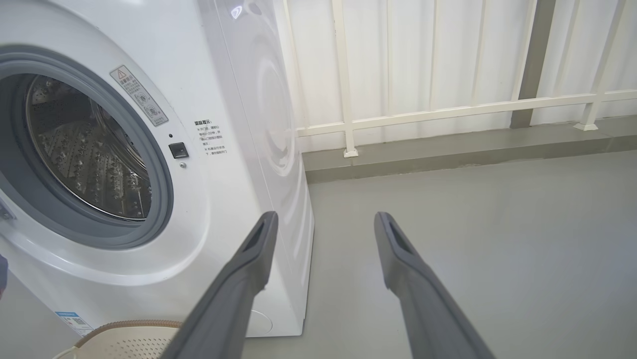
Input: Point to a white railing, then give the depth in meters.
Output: x=448, y=112, 1.06 m
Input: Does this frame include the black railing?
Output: no
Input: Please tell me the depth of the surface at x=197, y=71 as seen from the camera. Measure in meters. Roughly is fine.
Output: 0.27 m
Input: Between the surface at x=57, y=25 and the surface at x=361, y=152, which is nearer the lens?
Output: the surface at x=57, y=25
